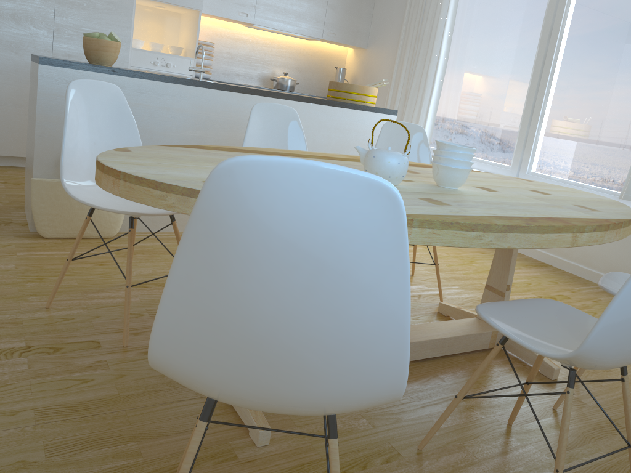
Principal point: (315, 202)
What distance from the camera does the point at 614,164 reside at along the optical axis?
3.80 metres

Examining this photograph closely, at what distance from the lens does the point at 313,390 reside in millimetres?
873

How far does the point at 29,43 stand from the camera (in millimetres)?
4329

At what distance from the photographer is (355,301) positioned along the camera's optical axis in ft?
2.61

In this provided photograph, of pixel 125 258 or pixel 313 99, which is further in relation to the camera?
pixel 313 99

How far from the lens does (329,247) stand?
75 centimetres

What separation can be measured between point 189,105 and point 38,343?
1765 millimetres

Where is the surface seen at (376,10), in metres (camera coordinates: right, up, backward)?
(0.68, 2.12, -6.02)

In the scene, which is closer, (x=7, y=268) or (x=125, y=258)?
(x=7, y=268)

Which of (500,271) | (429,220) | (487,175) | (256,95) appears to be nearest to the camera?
(429,220)

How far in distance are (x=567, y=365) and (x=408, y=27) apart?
4.67m

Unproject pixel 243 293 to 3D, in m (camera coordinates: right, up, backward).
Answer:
(-0.10, -0.13, -0.79)

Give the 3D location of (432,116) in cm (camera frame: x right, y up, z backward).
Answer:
(111, 81, -514)

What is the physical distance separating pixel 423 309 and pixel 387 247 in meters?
2.12

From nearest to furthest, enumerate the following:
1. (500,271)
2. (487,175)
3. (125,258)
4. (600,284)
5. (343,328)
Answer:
1. (343,328)
2. (600,284)
3. (500,271)
4. (487,175)
5. (125,258)

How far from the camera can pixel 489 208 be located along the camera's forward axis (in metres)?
1.65

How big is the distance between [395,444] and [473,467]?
0.23 meters

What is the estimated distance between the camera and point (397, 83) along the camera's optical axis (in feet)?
18.3

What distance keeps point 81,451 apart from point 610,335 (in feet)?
4.31

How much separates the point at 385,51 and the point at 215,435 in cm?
499

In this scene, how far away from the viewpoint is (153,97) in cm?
316

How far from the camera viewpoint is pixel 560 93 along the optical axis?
418 cm

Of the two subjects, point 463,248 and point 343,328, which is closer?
point 343,328
